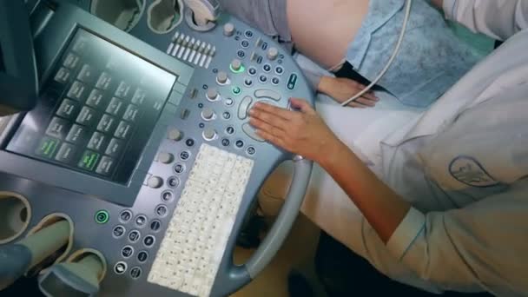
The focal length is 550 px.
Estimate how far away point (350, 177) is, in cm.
95.0
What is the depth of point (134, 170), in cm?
86.6
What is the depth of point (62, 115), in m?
0.81
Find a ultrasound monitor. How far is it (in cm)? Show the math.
Position in the image: (95, 109)
Endpoints: (35, 158), (149, 62)
Size in pixels = sqrt((149 - 35)**2 + (158 - 62)**2) = 149 px
True size ~ 22.6 cm
Distance from the camera = focal length * true size / size in pixels = 550 * 22.6 / 149 = 83.4 cm
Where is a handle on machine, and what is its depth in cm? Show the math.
Position in the image: (279, 223)
Endpoints: (239, 280), (312, 161)
Size in pixels = sqrt((312 - 239)**2 + (280 - 161)**2) = 140 px
True size ~ 22.8 cm
Distance from the camera = focal length * true size / size in pixels = 550 * 22.8 / 140 = 89.6 cm
